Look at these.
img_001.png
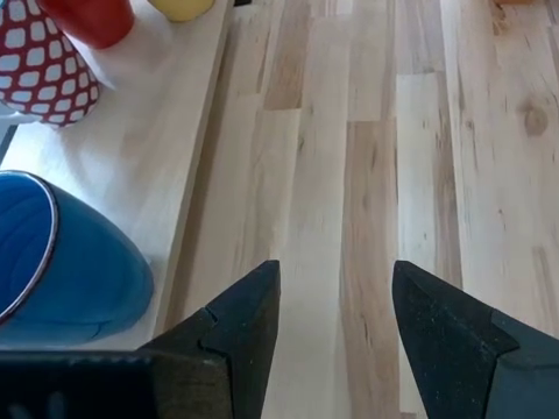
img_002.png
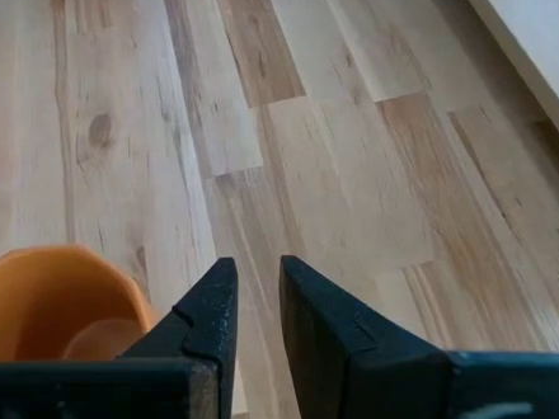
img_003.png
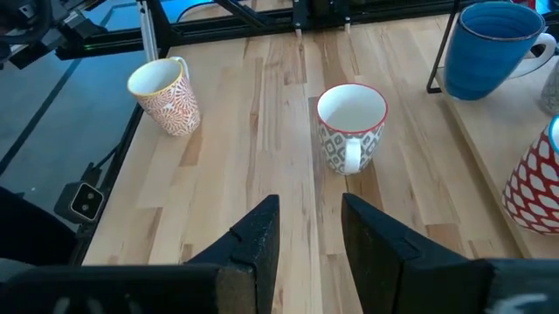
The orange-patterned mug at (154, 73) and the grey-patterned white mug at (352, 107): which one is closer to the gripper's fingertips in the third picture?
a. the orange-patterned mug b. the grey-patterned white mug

b.

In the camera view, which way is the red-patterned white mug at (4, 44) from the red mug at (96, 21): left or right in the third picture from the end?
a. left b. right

a.

